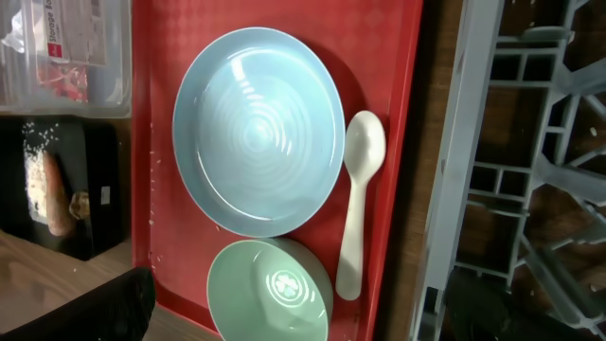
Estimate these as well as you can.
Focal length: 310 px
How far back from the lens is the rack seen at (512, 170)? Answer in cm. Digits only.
19.5

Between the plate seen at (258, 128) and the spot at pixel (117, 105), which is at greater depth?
spot at pixel (117, 105)

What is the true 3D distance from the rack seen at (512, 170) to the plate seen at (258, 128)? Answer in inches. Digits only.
8.0

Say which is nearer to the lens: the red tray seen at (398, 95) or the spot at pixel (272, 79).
red tray seen at (398, 95)

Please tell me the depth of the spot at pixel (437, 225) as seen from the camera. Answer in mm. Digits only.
138

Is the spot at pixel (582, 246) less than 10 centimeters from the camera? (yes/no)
No

